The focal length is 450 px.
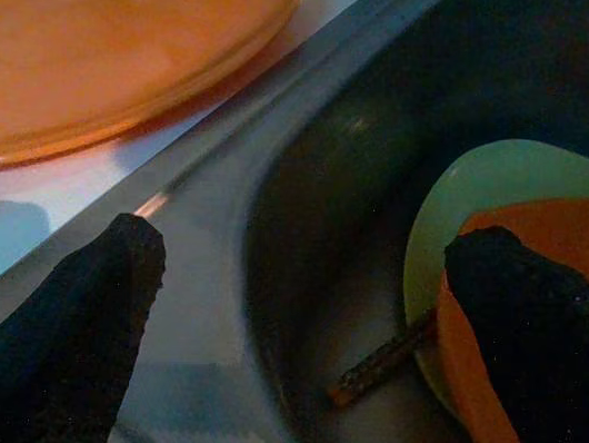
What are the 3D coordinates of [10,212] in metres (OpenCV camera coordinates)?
(-0.112, -0.004, 0.172)

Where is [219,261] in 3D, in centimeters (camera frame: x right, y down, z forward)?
(-2.4, 1.3, 14.5)

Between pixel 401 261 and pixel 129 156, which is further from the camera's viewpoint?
pixel 401 261

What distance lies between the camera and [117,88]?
20.0 cm

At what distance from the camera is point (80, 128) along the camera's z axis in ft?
0.60

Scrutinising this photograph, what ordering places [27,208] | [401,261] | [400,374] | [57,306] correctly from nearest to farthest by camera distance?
[57,306], [27,208], [400,374], [401,261]

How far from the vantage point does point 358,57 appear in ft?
0.70

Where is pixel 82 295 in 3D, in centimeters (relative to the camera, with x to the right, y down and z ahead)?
(-3.3, 1.1, 6.9)

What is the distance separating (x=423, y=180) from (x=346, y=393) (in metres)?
0.15

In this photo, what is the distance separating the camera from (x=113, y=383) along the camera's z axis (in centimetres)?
7.5

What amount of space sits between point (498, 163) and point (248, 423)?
0.27 metres

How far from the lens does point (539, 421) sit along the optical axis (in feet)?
0.24

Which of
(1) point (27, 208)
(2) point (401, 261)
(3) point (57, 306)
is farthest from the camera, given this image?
(2) point (401, 261)

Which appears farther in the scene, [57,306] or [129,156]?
[129,156]

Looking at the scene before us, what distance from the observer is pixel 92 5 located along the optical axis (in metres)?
0.26

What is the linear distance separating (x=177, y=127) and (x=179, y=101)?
0.01m

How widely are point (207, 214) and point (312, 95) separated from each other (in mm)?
77

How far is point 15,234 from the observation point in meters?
0.17

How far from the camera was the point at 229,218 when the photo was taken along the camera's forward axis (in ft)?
0.51

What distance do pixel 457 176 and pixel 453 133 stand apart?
3.1cm

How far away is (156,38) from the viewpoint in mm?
222

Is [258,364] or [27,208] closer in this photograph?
[258,364]
